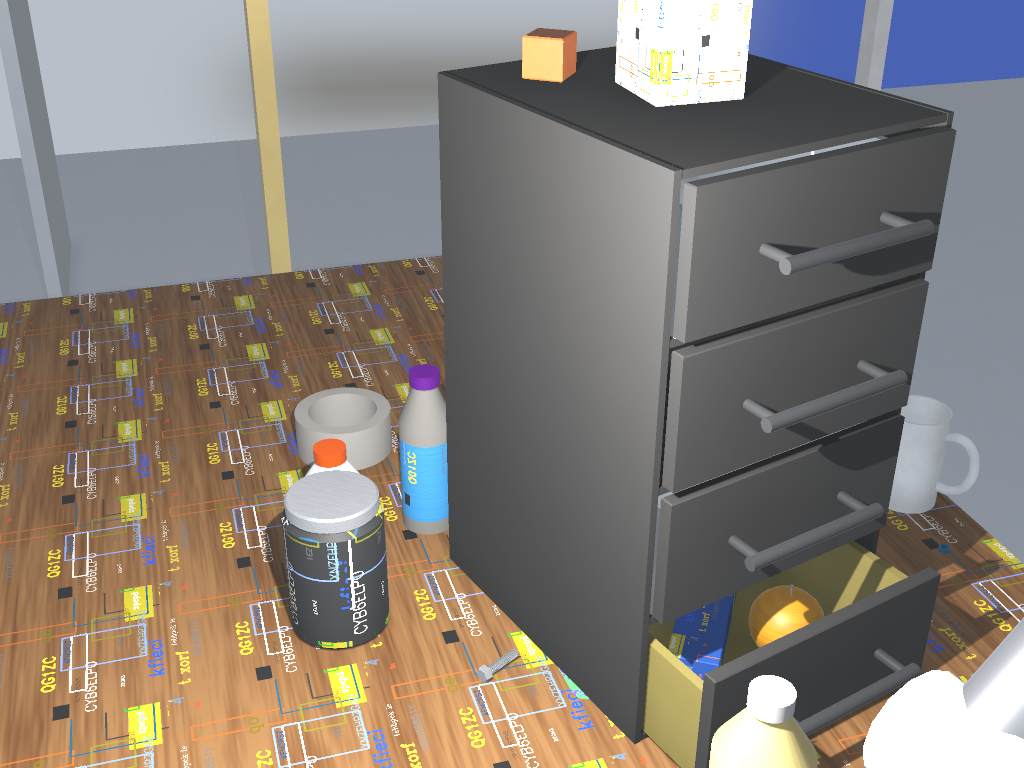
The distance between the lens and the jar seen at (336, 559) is 101 cm.
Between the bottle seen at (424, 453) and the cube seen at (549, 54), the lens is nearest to the cube.
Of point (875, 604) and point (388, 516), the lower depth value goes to point (875, 604).
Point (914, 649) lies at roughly 100 cm from the camera.
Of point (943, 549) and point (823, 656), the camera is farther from point (943, 549).
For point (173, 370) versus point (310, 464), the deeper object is point (173, 370).
